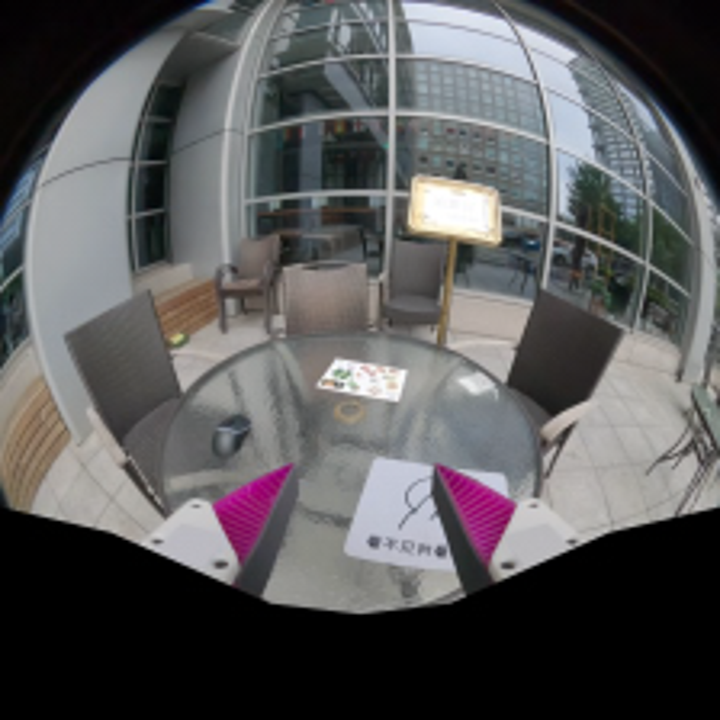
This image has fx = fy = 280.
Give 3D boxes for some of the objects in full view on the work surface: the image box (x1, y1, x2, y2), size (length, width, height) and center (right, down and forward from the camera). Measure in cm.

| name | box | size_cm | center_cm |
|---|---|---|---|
| black computer mouse | [212, 415, 251, 456] | [9.8, 5.5, 3.8] | [-26.3, 16.0, 52.3] |

